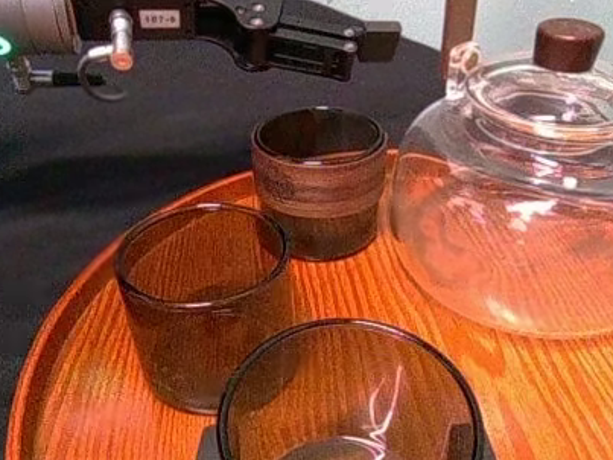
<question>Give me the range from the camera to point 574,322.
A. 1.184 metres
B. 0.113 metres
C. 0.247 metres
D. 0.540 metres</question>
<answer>C</answer>
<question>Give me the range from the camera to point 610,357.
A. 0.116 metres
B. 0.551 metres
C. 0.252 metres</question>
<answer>C</answer>
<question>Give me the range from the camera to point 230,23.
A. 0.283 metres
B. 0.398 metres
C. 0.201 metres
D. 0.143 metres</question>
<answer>A</answer>
